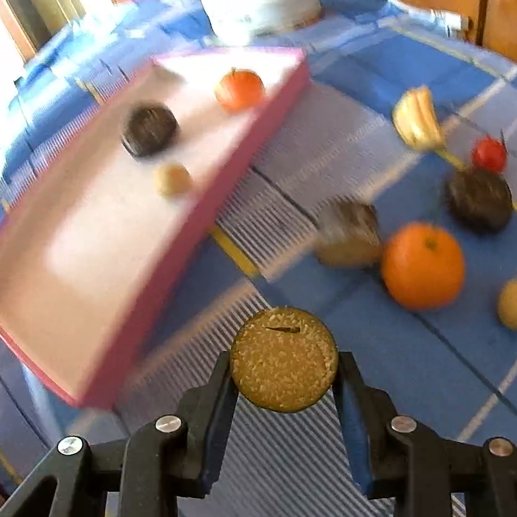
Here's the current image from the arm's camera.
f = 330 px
The tray near 205,218 stays where it is. Does the round speckled fruit near 284,359 need to be moved left or right to reach it?
Answer:
Left
To reach the tray near 205,218 in this image, which way should the round speckled fruit near 284,359 go vertically?
Answer:
Up
Which way, closer to the camera or farther from it, must the round speckled fruit near 284,359 be carried to arrive at the tray near 205,218?
Answer:
Farther
Is the round speckled fruit near 284,359 narrow enough for the jaws at an opening of 0.02 m? Write 1 for yes and 0 for no.
Answer:
0
